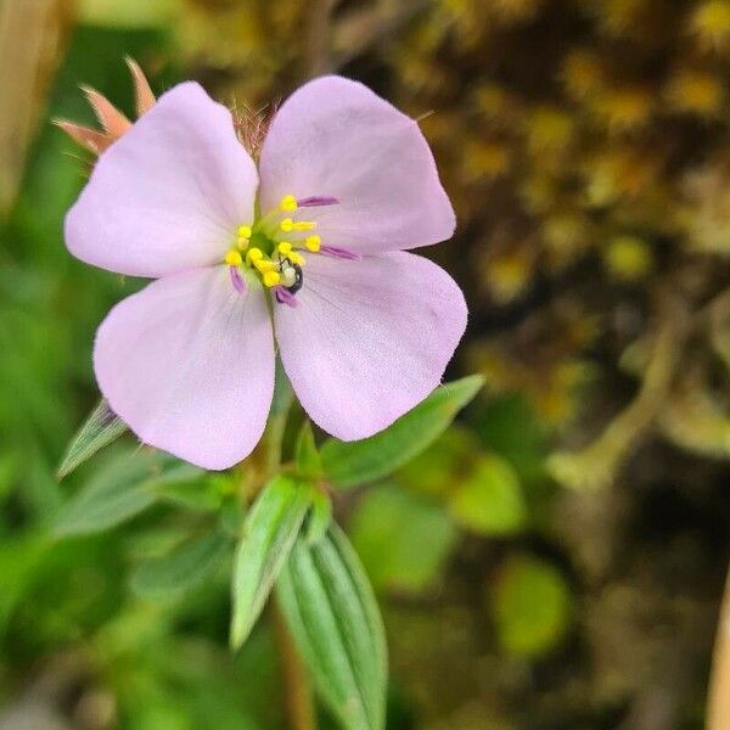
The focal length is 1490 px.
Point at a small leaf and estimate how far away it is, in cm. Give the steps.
Location: (265, 550)
Opposite edges: (231, 645), (290, 478)
Size in pixels = √((290 - 231)² + (645 - 478)²) = 177 px
Actual size ≈ 1.1 cm
Depth = focal length · actual size / size in pixels = 1490 · 1.1 / 177 = 9.3 cm
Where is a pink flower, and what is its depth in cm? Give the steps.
Location: (267, 270)
Opposite edges: (99, 329), (453, 212)
Size in pixels = √((453 - 99)² + (329 - 212)²) = 373 px
Actual size ≈ 2.2 cm
Depth = focal length · actual size / size in pixels = 1490 · 2.2 / 373 = 8.8 cm
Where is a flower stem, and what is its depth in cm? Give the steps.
Location: (279, 623)
Opposite edges: (279, 364), (297, 729)
Size in pixels = √((297 - 279)² + (729 - 364)²) = 365 px
Actual size ≈ 2.7 cm
Depth = focal length · actual size / size in pixels = 1490 · 2.7 / 365 = 11.0 cm
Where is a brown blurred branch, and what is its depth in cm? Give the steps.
Location: (632, 416)
Opposite edges: (578, 487), (688, 319)
Size in pixels = √((688 - 578)² + (487 - 319)²) = 201 px
Actual size ≈ 1.8 cm
Depth = focal length · actual size / size in pixels = 1490 · 1.8 / 201 = 13.3 cm
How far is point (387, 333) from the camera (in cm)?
9.0
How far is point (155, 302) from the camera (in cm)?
8.7
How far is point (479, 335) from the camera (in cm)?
13.4
